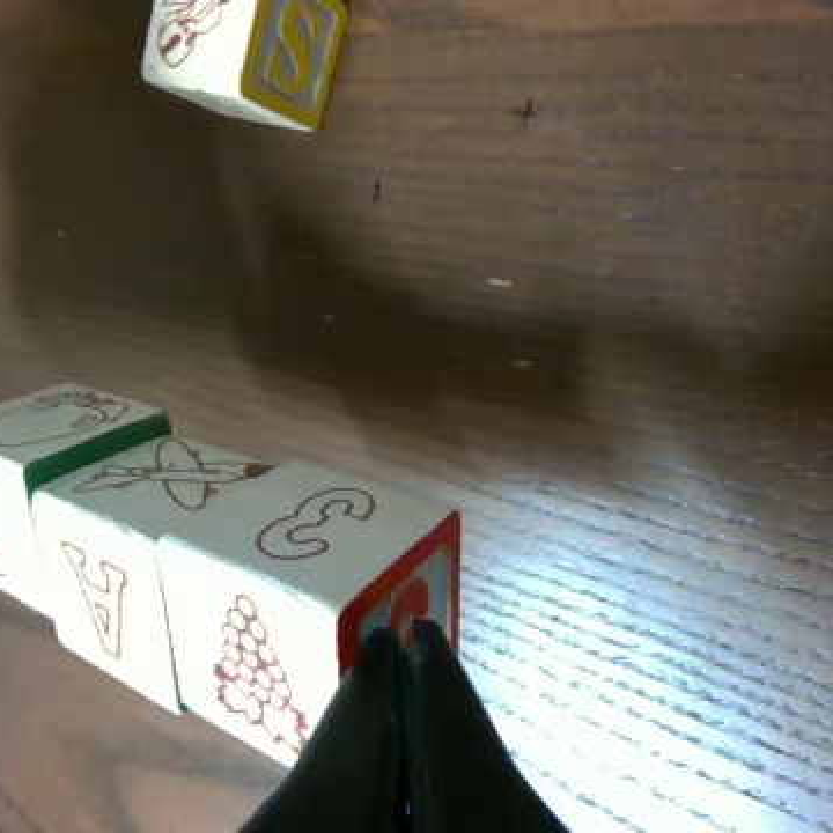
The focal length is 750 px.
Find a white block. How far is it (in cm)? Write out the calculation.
Position in the image: (146, 496)
Edges: (85, 658), (168, 437)
Apparent span = sqrt((168 - 85)^2 + (658 - 437)^2) = 236 px
Real span: about 3.7 cm
Depth = focal length * real span / apparent span = 750 * 3.7 / 236 = 11.8 cm
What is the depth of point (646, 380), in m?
0.145
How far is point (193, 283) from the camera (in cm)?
20.3
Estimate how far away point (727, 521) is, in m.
0.138
